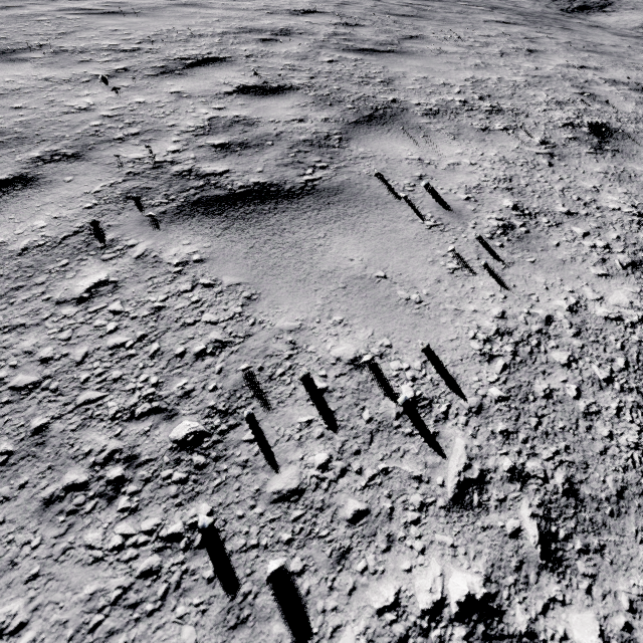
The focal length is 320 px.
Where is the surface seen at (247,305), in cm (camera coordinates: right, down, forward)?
(-32, -7, 138)

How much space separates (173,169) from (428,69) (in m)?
3.72

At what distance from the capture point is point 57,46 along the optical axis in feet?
12.2

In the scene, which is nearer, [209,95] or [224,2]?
[209,95]

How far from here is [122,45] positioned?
3846 millimetres

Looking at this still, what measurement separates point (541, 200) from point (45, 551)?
2.88 m

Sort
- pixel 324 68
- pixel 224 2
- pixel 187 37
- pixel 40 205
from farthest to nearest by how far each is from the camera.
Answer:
pixel 224 2 > pixel 187 37 > pixel 324 68 > pixel 40 205

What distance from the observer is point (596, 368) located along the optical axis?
1.28 metres

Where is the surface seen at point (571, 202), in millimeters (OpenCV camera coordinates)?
(1655, -789, 2131)

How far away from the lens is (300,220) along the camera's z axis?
179 centimetres

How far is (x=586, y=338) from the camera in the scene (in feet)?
4.51

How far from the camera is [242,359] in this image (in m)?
1.21

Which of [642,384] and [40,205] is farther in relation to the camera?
[40,205]

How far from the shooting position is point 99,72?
316cm

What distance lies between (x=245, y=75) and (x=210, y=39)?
5.12 feet

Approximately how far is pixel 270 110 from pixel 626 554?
341cm

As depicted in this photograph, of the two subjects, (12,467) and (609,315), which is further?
(609,315)

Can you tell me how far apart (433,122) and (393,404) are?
2878 millimetres

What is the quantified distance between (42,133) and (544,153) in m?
3.81

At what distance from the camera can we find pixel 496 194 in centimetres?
213

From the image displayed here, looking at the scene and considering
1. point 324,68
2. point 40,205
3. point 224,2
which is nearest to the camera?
point 40,205

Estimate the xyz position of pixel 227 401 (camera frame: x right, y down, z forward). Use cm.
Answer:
(-32, 27, 111)

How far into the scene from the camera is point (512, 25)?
811 centimetres
